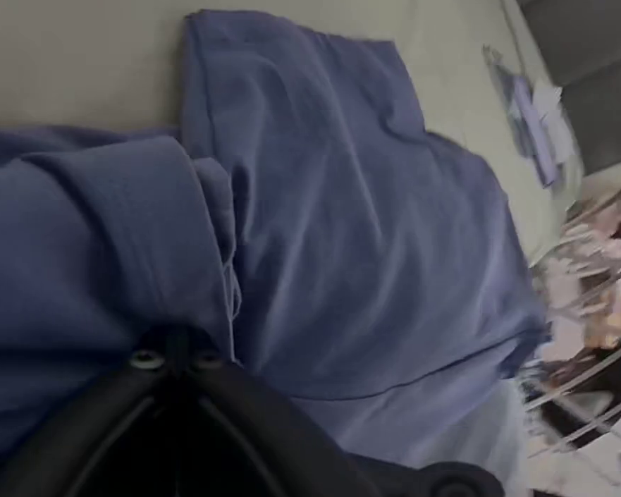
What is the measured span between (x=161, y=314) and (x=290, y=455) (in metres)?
0.05

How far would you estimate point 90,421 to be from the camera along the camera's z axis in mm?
65

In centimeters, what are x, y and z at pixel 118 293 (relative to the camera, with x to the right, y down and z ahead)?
(-4.7, 1.3, 9.4)

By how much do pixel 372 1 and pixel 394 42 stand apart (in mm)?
34

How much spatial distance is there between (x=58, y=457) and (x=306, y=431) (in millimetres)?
44

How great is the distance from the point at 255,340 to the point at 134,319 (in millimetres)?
49

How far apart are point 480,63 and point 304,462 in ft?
1.39

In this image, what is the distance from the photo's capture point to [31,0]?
0.289ft

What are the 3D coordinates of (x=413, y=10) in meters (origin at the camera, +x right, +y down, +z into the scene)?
(0.097, -0.184, 0.289)

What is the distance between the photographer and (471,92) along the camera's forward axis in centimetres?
33.5

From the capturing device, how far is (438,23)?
32.1 centimetres

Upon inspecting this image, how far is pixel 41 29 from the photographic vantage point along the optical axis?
0.09 meters

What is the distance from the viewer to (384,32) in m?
0.24

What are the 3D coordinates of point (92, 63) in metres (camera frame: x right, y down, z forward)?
(-0.069, -0.060, 0.106)

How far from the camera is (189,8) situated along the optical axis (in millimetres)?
135

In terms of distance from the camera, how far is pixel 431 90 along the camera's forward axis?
27.3 centimetres

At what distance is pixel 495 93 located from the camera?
0.39 m
